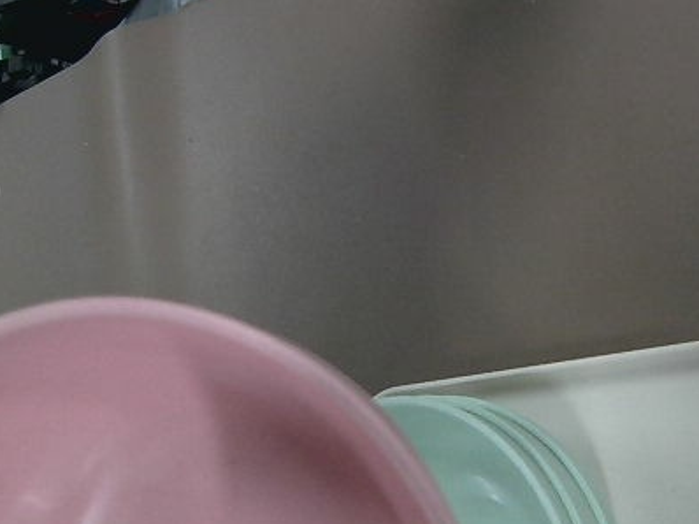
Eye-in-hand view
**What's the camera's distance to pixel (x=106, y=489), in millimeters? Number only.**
214

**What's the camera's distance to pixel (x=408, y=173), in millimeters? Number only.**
426

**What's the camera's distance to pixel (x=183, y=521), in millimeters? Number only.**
212

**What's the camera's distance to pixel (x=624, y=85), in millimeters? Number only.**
359

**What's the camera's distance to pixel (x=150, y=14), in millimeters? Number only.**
720

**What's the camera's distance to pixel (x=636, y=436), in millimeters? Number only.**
335

